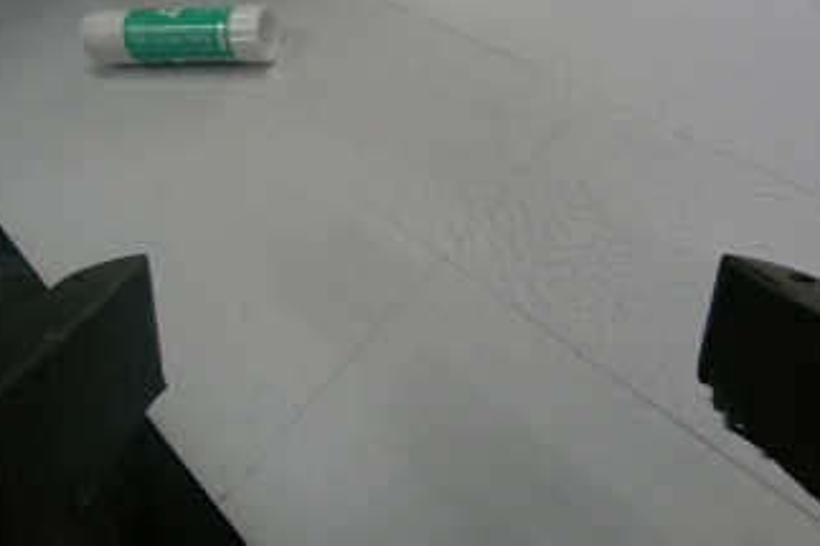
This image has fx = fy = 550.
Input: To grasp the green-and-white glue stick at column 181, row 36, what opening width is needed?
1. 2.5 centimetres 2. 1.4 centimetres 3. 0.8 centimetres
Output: 1. 2.5 centimetres
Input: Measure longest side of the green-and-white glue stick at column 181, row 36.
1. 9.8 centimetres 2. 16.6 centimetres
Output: 1. 9.8 centimetres
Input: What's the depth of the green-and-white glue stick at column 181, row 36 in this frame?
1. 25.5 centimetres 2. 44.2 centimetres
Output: 1. 25.5 centimetres
